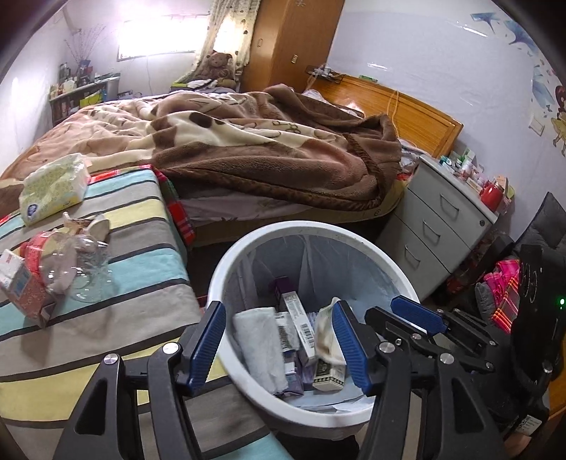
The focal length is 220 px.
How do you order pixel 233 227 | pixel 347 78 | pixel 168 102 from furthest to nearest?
pixel 347 78 > pixel 168 102 > pixel 233 227

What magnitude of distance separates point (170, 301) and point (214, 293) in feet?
0.138

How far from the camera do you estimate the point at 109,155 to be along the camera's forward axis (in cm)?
41.3

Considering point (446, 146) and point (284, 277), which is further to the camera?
point (446, 146)

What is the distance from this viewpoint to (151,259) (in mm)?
198

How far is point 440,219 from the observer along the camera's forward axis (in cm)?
70.0

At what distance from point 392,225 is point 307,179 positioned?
1.867 feet

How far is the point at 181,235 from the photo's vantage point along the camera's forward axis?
44.0 centimetres

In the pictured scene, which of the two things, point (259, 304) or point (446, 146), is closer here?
point (259, 304)

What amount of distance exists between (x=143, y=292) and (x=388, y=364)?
0.659ft

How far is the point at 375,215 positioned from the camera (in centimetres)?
87.2

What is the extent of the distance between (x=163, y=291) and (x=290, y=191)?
0.401 meters

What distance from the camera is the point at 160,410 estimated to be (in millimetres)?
38

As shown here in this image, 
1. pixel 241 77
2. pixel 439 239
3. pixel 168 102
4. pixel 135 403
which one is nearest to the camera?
pixel 135 403

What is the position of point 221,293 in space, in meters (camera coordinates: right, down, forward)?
(-0.054, 0.056, 0.182)

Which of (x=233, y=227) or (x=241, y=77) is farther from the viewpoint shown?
(x=241, y=77)

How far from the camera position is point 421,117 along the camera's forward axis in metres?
0.963

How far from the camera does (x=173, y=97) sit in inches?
25.97

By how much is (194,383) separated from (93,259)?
0.150 meters

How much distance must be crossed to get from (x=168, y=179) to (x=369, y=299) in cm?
41.3

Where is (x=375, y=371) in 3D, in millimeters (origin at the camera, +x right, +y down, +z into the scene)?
(34, 50, 61)

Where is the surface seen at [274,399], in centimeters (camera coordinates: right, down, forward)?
(-0.6, 12.2, 12.4)

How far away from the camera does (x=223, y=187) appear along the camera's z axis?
449 mm
